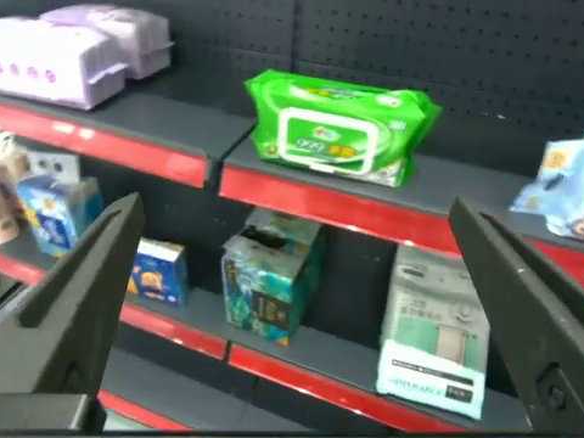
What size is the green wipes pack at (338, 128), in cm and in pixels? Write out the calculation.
Real span ≈ 18.6 cm
Edges: (258, 117), (418, 140)
Apparent span = √((418 − 258)² + (140 − 117)²) = 162 px
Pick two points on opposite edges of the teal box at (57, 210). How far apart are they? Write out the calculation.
Real span ≈ 15.5 cm
Edges: (29, 221), (99, 196)
Apparent span = √((99 − 29)² + (221 − 196)²) = 74 px
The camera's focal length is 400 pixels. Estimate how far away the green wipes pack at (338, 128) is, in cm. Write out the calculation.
Distance from the camera = focal length × real span ÷ apparent span = 400 × 18.6 ÷ 162 = 45.9 cm
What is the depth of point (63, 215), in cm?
76.7
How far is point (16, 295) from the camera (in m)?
1.305
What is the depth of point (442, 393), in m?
0.671
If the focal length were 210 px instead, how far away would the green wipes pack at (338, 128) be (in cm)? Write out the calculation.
Distance from the camera = focal length × real span ÷ apparent span = 210 × 18.6 ÷ 162 = 24.1 cm
